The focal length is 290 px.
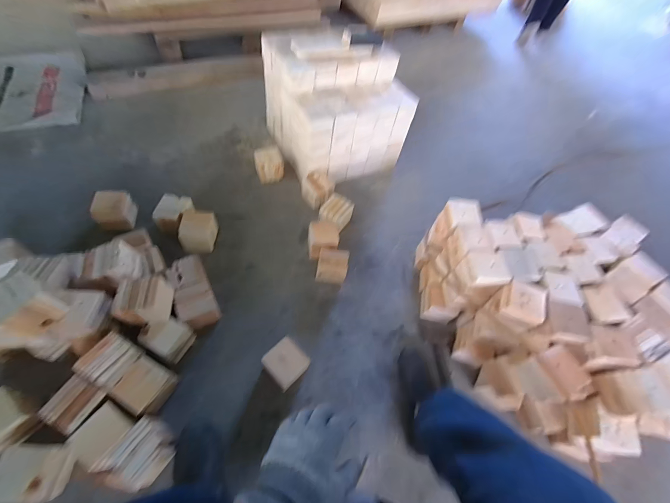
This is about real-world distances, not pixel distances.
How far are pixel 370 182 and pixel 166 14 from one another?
1.35m

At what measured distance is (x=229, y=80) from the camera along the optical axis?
1451mm

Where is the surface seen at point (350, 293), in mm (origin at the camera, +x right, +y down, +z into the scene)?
(53, 140, 970)

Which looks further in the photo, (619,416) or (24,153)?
(24,153)

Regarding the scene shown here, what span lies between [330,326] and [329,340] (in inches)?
1.72

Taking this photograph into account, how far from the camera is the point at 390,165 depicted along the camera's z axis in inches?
53.12

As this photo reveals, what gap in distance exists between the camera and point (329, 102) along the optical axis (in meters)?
1.08

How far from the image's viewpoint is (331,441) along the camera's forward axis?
14.62 inches

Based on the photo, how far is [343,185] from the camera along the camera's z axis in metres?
1.27

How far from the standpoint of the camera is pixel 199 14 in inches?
61.36

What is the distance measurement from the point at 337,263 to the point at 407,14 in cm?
186.5

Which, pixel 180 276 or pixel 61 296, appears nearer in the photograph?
pixel 61 296

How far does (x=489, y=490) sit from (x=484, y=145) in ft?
5.12

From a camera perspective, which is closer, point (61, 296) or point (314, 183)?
point (61, 296)

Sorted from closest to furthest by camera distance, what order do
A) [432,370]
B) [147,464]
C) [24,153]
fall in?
[147,464] < [432,370] < [24,153]

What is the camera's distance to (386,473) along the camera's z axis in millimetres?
738

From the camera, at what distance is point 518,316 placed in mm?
742

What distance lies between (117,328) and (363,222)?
82.9cm

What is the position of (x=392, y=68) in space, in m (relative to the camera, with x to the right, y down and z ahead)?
(0.233, -0.736, 1.174)

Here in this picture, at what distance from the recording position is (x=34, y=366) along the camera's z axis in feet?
2.40

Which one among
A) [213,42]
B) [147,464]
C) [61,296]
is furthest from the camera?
[213,42]

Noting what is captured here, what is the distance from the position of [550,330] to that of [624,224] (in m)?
0.54

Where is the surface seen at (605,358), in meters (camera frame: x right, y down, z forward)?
(0.648, 0.257, 0.698)
